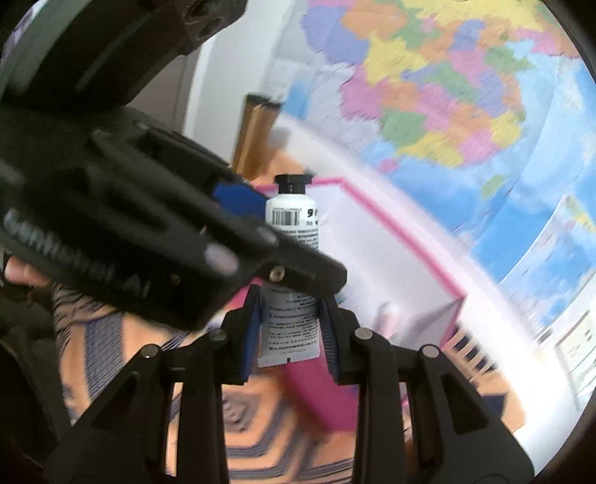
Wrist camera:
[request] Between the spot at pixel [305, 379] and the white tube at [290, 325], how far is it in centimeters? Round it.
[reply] Best guess: 12 cm.
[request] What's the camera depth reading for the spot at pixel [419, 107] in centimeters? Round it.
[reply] I'd say 29 cm.
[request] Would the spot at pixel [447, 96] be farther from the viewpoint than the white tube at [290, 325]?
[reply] Yes
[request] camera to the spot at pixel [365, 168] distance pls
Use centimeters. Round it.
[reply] Somewhere near 40 cm.
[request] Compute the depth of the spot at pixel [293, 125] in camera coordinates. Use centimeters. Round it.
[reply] 54 cm.
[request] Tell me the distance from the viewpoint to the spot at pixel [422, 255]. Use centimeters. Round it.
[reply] 30 cm from the camera.
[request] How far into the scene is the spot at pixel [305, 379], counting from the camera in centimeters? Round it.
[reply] The depth is 18 cm.
